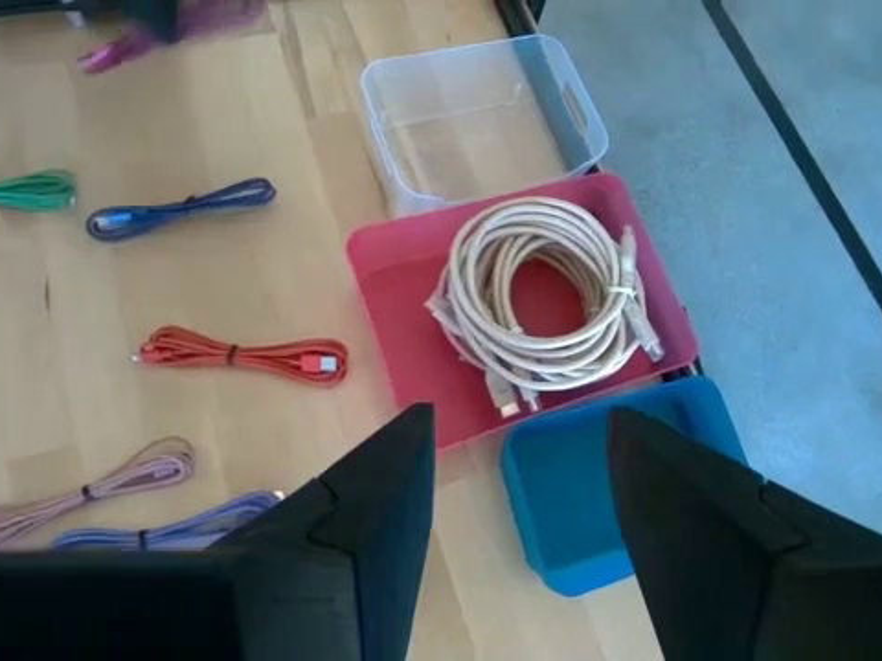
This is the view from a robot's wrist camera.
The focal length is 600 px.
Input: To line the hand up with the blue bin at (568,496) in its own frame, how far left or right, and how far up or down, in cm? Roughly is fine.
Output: Move the gripper 7 cm right and 25 cm down.
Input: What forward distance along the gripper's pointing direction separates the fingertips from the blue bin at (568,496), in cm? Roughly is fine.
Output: 32 cm from the fingertips.
